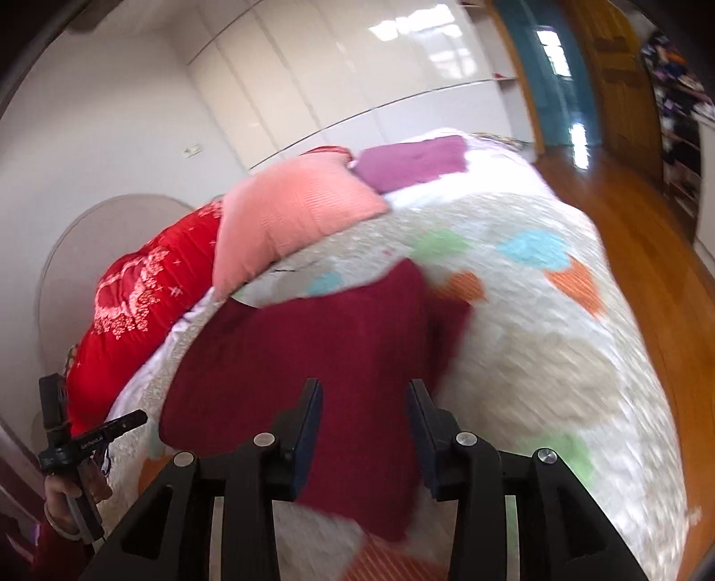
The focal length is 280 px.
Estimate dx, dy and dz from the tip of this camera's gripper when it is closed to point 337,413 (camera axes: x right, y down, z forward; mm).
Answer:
(-19, 41, 84)

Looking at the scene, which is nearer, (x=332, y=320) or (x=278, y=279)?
(x=332, y=320)

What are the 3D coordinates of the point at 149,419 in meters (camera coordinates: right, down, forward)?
(-0.388, 0.190, 0.373)

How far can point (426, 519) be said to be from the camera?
0.473 feet

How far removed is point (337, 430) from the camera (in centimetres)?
20.1

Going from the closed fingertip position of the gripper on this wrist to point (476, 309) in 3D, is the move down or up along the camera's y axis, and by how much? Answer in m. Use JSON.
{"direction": "up", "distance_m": 0.044}

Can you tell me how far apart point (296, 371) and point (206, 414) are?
13.1 centimetres

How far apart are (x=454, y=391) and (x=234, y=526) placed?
0.641 feet

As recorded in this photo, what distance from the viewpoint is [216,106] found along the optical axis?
158.8 cm

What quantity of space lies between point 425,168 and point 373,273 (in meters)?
0.387

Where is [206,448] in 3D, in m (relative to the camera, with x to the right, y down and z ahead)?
(-0.164, 0.142, 0.239)

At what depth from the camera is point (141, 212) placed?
1244 mm

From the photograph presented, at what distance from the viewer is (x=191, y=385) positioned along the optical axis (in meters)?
0.320

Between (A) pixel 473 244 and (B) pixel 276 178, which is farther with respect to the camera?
(B) pixel 276 178

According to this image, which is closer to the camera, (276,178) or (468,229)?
(468,229)

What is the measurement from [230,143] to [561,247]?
253.0 centimetres

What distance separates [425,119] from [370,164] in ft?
3.877

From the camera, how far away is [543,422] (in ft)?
0.506

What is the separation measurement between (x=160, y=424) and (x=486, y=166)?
2.599ft

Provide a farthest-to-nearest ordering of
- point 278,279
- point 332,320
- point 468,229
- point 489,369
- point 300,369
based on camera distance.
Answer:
point 278,279 → point 468,229 → point 332,320 → point 300,369 → point 489,369

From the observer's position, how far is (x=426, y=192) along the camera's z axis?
1.743 ft

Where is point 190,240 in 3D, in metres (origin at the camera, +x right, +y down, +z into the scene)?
(-0.482, -0.219, 0.661)

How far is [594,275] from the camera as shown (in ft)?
0.755

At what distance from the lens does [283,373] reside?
0.273 m

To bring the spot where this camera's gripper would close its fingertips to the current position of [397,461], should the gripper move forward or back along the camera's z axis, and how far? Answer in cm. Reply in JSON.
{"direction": "forward", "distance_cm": 4.2}

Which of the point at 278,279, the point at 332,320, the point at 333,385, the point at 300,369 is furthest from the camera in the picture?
the point at 278,279

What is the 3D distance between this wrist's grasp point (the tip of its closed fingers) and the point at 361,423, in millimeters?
82
